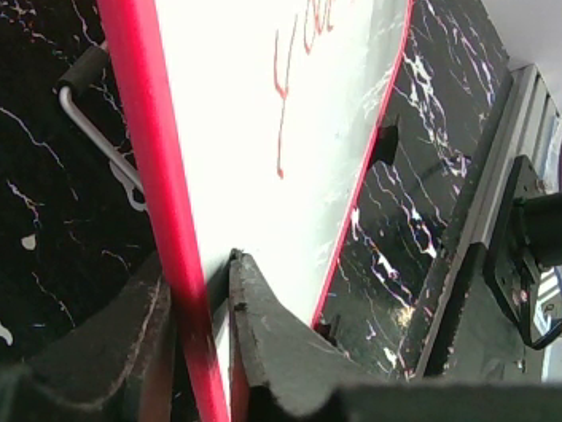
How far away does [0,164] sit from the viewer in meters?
0.212

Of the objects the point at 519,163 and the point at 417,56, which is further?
the point at 519,163

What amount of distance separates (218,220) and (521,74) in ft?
2.416

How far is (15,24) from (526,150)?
1.892 feet

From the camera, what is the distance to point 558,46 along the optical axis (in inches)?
30.28

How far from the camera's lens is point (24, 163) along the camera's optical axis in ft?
0.722

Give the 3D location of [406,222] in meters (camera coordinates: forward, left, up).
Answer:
(0.440, -0.085, -0.007)

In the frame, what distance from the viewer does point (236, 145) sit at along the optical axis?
0.429ft

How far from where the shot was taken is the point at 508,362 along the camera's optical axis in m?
0.499

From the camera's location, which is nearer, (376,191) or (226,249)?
(226,249)

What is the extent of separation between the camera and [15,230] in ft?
0.692

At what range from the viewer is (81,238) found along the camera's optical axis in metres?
0.232

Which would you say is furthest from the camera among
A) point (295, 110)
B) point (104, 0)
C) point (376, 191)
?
point (376, 191)

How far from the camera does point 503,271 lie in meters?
0.525

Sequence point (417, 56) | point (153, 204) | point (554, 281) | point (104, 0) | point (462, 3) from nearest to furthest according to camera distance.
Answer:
point (104, 0) → point (153, 204) → point (417, 56) → point (554, 281) → point (462, 3)

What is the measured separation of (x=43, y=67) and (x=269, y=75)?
13.3 cm

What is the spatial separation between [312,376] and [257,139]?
0.075m

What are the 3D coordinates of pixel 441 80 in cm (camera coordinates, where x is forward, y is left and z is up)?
(56.1, -13.9, 11.5)

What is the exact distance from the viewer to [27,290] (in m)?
0.210

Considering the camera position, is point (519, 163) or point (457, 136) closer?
point (457, 136)

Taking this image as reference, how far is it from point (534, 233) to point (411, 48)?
0.623ft

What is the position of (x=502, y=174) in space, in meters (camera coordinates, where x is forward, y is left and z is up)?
(0.608, -0.205, 0.035)

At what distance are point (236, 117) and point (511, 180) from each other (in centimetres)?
53.2
